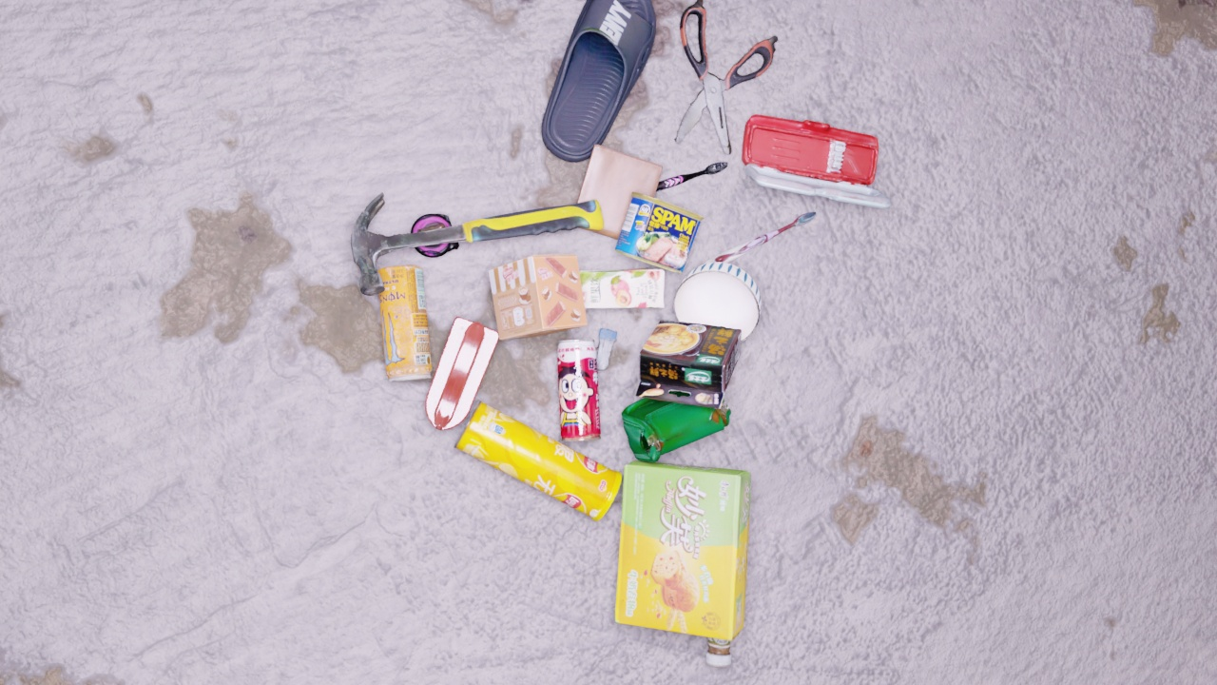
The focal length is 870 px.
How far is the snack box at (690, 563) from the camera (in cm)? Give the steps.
Opposite edges: (681, 465), (681, 633)
True size ≈ 21.6 cm
Size in pixels = 633 − 465 = 168 px
Distance from the camera = focal length × true size ÷ size in pixels = 870 × 21.6 ÷ 168 = 111.9 cm
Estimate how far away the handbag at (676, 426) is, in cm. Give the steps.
Opposite edges: (634, 455), (729, 410)
True size ≈ 13.8 cm
Size in pixels = √((729 − 634)² + (455 − 410)²) = 105 px
Distance from the camera = focal length × true size ÷ size in pixels = 870 × 13.8 ÷ 105 = 114.3 cm
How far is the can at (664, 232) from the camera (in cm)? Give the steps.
Opposite edges: (624, 219), (693, 245)
True size ≈ 9.9 cm
Size in pixels = √((693 − 624)² + (245 − 219)²) = 74 px
Distance from the camera = focal length × true size ÷ size in pixels = 870 × 9.9 ÷ 74 = 116.4 cm
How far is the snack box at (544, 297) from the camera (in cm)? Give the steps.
Opposite edges: (492, 301), (581, 288)
True size ≈ 11.6 cm
Size in pixels = √((581 − 492)² + (301 − 288)²) = 90 px
Distance from the camera = focal length × true size ÷ size in pixels = 870 × 11.6 ÷ 90 = 112.1 cm
